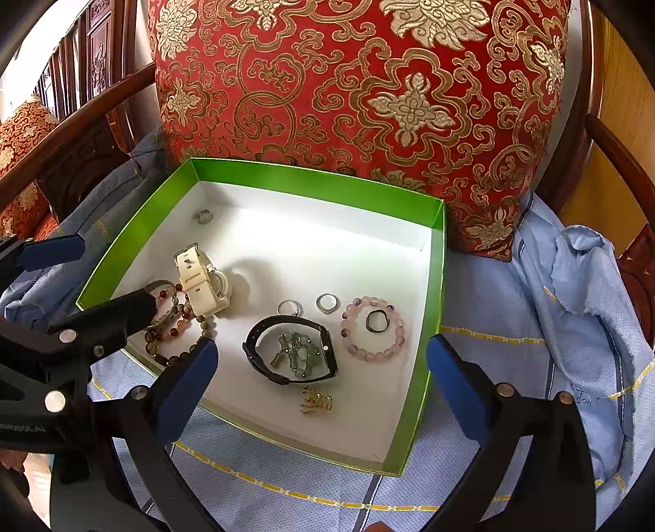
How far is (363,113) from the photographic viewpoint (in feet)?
0.52

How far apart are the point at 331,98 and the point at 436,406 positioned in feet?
0.82

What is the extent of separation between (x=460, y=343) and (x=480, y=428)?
5.90 inches

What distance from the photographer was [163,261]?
240 mm

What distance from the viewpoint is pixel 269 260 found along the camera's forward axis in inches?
9.63

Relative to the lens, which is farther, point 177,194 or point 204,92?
point 177,194

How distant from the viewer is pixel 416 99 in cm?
13.7

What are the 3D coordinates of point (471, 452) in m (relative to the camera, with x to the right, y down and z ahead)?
(0.118, 0.149, 0.134)

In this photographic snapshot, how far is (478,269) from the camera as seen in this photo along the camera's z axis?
0.24 metres

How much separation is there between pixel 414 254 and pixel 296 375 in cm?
15.5

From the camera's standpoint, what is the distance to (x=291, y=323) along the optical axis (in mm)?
196

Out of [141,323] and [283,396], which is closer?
[141,323]

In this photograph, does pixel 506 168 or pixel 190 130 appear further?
pixel 190 130

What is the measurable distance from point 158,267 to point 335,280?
0.19m

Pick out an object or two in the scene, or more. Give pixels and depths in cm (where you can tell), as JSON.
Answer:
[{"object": "gold clasp", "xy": [316, 403], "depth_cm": 16.7}, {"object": "black band", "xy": [330, 352]}, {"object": "blue cloth", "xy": [532, 311], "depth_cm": 18.9}, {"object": "small ring", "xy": [203, 216]}, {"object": "pink bead bracelet", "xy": [370, 356]}, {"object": "green box", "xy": [436, 287], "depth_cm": 15.5}]

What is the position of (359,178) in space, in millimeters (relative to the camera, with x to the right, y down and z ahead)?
(30, -75, 203)

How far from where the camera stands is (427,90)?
12.9 cm

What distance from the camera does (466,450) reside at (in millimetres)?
136
